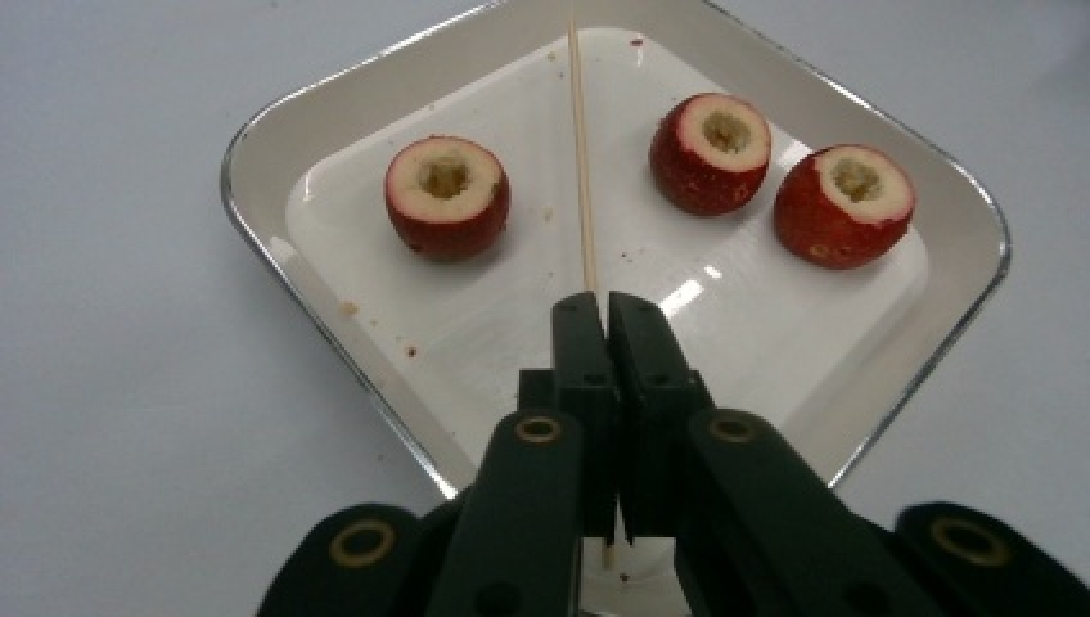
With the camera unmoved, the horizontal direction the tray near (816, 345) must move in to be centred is left.
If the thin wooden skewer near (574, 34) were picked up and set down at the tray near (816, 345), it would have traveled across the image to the right.
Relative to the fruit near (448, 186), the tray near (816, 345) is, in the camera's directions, 8.9 cm right, 3.9 cm down and 0.3 cm back.
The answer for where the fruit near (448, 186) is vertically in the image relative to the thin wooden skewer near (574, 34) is down.
